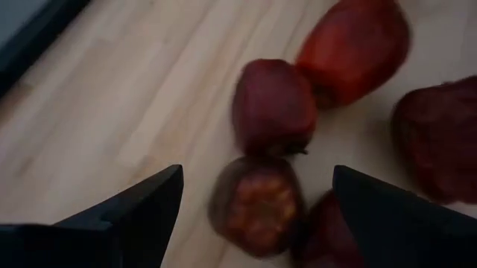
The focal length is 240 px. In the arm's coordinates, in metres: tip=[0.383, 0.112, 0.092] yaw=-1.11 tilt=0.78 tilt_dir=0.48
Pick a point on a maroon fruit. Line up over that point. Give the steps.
Maroon fruit: pixel (256, 205)
Spot straight below the gripper: (260, 189)
Gap right in the image ~ -0.003 m
Gap up in the image ~ -0.008 m
Image right, in the arm's axes = (cos(yaw), sin(yaw)) = (cos(-1.11), sin(-1.11)) = (0.445, -0.896)
Image up, in the arm's axes = (-sin(yaw), cos(yaw)) = (0.896, 0.445)
Move = gap right * image right + gap up * image up = -0.003 * (0.445, -0.896) + (-0.008) * (0.896, 0.445) = (-0.009, -0.001) m
New position = tip + move = (0.383, 0.112) + (-0.009, -0.001) = (0.374, 0.111) m
Length of the move = sqrt((-0.009)**2 + (-0.001)**2) = 0.009 m
Already lined up (within 0.02 m)? 0.009 < 0.02, so yes
